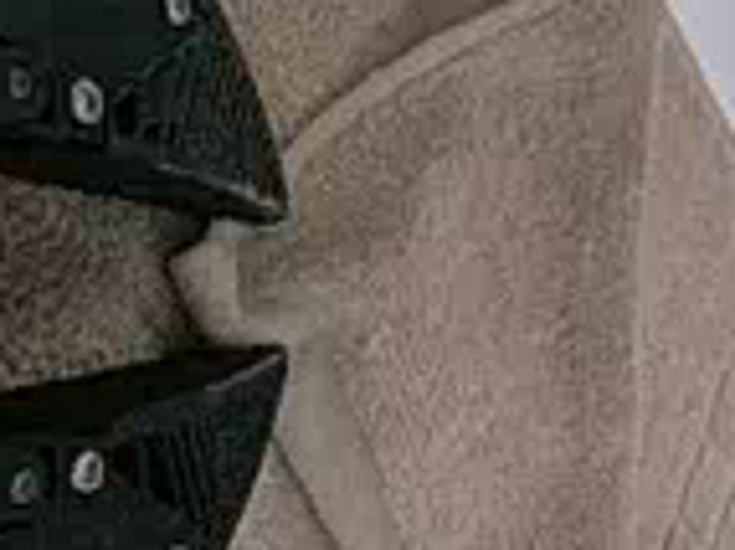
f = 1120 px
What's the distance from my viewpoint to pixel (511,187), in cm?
approx. 26 cm
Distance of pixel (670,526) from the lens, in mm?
approx. 336 mm
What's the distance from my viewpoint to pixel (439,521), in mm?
approx. 255 mm
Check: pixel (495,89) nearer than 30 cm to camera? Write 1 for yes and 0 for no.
1
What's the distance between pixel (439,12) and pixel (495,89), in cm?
approx. 2 cm
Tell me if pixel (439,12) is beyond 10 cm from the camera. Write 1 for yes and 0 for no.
1
